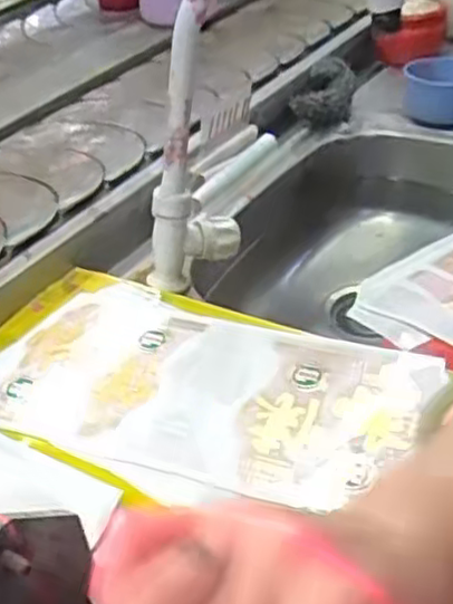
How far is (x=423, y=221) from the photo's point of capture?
97.1 centimetres

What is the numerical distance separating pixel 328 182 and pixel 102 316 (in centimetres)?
46.3

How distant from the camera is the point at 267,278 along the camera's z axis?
1.068 meters

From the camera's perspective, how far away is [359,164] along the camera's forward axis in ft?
3.356

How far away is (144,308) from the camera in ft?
2.230

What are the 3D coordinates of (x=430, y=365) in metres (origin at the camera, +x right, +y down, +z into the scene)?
(0.163, 0.053, 0.603)

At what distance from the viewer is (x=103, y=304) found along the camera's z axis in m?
0.694

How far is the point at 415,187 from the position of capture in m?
1.019

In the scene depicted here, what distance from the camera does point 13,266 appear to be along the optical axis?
2.298 feet

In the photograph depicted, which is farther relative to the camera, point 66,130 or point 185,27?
point 66,130

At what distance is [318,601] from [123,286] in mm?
546

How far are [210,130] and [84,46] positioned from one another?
0.370 meters

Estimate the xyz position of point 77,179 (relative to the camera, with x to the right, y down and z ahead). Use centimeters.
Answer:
(-16.6, -13.2, 85.1)

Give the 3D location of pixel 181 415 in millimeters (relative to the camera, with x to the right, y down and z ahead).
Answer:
(-35, 88, 564)

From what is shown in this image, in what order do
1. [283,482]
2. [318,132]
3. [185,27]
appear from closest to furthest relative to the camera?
[283,482]
[185,27]
[318,132]

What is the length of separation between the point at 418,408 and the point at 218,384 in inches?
6.11

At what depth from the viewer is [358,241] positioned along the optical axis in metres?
0.949

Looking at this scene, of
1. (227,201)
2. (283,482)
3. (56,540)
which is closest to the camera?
(56,540)

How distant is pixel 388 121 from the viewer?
1.015m

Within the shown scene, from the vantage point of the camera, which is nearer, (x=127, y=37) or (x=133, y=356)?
(x=133, y=356)

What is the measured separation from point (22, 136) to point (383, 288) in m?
0.497

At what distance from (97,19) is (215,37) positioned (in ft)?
0.739
